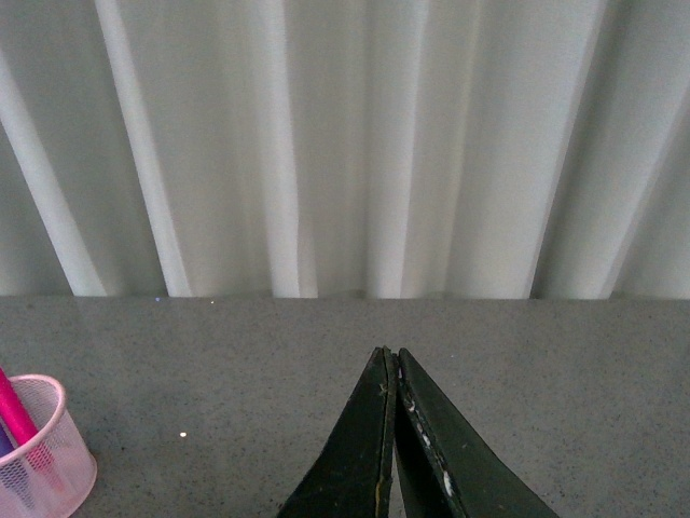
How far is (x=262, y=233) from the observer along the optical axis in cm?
60.2

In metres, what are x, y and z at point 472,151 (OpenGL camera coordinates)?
(0.158, 0.140, -0.530)

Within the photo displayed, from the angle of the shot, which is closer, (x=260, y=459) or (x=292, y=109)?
(x=260, y=459)

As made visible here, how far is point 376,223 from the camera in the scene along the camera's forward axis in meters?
0.572

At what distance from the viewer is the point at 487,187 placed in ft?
1.786

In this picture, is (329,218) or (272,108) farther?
(329,218)

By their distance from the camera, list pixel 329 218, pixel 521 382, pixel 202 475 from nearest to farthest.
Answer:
pixel 202 475 → pixel 521 382 → pixel 329 218

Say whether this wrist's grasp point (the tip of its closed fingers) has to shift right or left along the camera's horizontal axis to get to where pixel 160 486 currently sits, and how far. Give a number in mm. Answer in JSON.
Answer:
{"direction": "left", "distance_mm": 169}

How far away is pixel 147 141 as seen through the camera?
1.605ft

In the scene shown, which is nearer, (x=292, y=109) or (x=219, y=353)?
(x=292, y=109)

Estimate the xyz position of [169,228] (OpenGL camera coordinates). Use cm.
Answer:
(-22.7, 4.7, -55.4)

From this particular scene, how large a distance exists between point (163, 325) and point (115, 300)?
104 mm

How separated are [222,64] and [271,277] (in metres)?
0.291

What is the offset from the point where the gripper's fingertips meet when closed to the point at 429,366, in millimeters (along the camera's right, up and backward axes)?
(89, -95, -394)

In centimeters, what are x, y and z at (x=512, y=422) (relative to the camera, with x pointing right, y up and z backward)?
(16.7, -15.8, -42.6)

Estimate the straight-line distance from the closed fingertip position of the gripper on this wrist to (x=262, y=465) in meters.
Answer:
0.337

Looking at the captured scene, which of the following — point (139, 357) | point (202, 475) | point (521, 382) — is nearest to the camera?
point (202, 475)

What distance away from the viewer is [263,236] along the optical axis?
603 millimetres

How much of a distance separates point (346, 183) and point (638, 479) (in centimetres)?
43.4

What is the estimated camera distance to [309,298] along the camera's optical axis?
61.6 centimetres

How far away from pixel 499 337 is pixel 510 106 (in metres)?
0.277

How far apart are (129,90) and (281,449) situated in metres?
0.403

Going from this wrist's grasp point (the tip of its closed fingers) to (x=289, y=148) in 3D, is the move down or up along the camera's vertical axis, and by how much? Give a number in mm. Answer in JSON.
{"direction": "up", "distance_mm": 156}

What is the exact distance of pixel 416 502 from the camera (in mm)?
68

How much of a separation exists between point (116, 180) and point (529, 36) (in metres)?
0.531

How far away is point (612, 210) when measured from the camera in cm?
52.6

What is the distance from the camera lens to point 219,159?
542 mm
